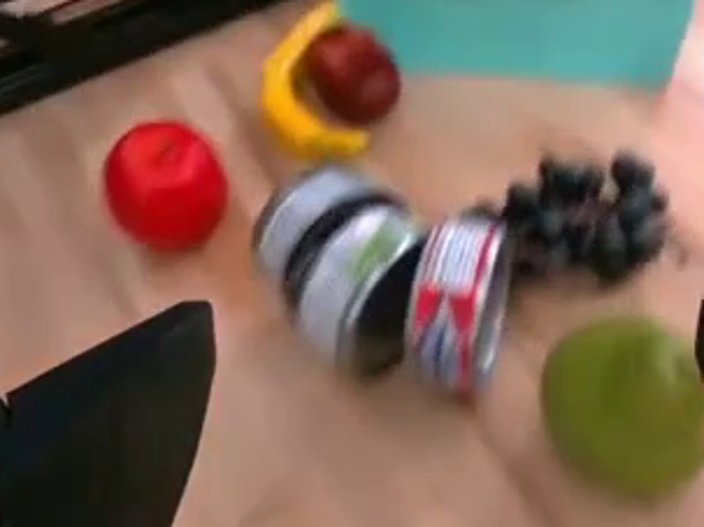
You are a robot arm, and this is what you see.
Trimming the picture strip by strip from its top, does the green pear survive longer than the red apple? Yes
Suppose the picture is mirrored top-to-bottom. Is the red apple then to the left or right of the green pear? Left
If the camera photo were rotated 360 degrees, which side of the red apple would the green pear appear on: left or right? Right
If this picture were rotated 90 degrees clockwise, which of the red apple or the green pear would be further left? The green pear
